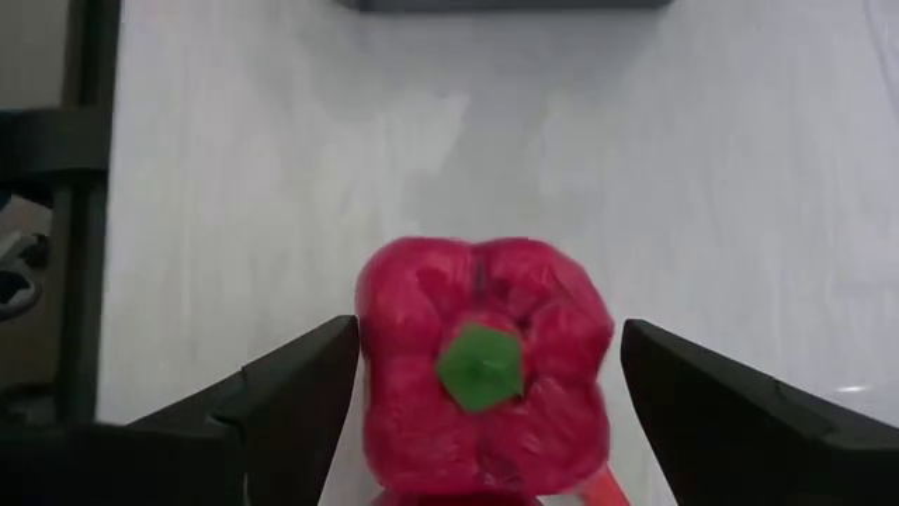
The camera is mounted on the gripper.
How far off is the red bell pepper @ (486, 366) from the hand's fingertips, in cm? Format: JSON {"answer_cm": 2.1}
